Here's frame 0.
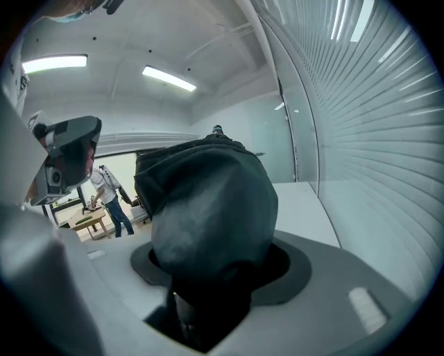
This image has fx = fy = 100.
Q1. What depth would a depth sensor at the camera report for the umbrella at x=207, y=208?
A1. 8 cm

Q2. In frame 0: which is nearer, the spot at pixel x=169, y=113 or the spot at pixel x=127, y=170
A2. The spot at pixel x=127, y=170

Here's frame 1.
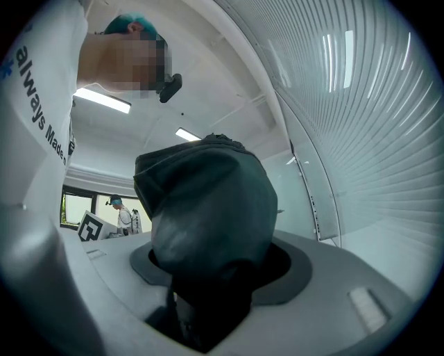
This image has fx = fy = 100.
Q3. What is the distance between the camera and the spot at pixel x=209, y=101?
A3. 213 cm

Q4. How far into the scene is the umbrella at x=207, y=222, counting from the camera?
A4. 6 cm

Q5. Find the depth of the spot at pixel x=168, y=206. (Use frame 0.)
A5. 8 cm

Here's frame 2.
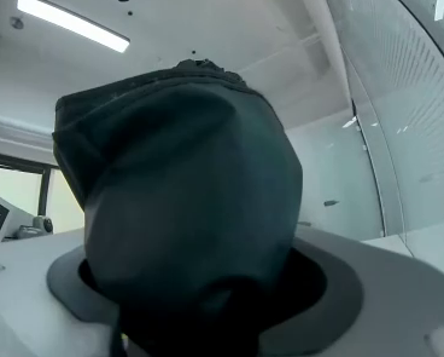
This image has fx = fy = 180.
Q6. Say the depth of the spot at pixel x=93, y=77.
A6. 247 cm

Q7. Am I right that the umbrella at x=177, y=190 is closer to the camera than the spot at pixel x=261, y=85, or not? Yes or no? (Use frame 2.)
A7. Yes

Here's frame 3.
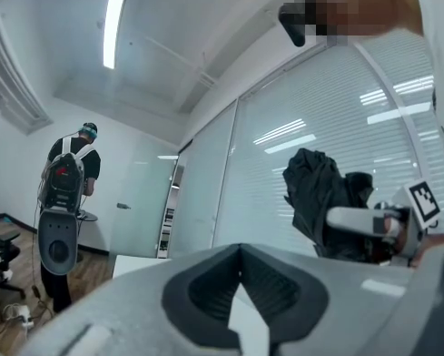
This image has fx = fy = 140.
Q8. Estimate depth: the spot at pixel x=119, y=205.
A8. 197 cm

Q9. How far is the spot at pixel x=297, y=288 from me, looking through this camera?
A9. 5 cm

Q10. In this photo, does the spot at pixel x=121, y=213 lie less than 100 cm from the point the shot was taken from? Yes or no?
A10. No

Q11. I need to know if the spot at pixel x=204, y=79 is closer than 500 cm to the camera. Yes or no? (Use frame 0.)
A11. Yes

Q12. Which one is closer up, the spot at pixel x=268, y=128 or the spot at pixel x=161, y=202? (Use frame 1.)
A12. The spot at pixel x=161, y=202

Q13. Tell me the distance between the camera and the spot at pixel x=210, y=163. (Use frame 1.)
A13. 7 cm

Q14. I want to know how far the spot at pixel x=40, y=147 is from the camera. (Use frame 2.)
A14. 225 cm

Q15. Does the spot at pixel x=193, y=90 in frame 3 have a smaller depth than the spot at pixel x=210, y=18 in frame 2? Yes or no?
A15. No

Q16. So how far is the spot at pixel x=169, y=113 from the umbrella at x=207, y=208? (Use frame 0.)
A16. 372 cm

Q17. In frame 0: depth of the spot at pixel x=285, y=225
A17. 40 cm

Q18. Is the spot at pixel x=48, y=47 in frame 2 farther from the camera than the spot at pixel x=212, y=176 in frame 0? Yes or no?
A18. Yes

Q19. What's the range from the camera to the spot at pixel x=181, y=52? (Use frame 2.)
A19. 242 cm

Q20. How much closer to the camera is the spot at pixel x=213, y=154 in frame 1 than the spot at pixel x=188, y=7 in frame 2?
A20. 161 cm

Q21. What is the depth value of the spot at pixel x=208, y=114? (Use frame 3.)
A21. 188 cm

